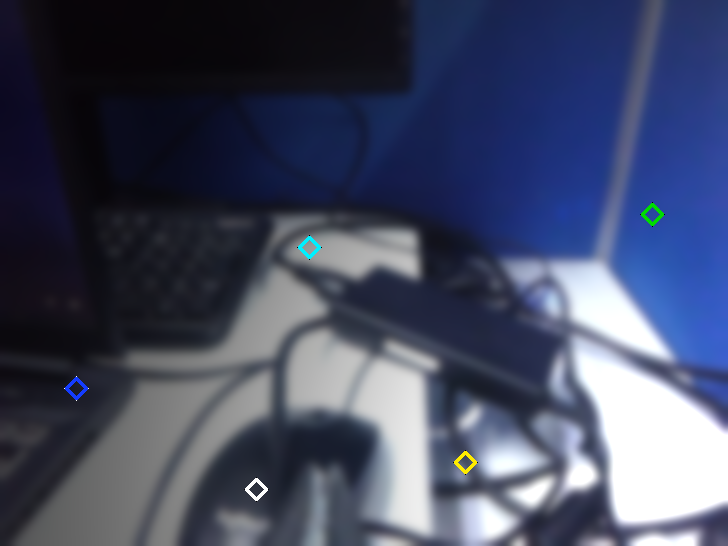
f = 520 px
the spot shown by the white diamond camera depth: 7.2 inches
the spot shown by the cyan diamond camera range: 17.8 inches
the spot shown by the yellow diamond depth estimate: 10.8 inches
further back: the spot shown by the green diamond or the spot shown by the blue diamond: The spot shown by the green diamond
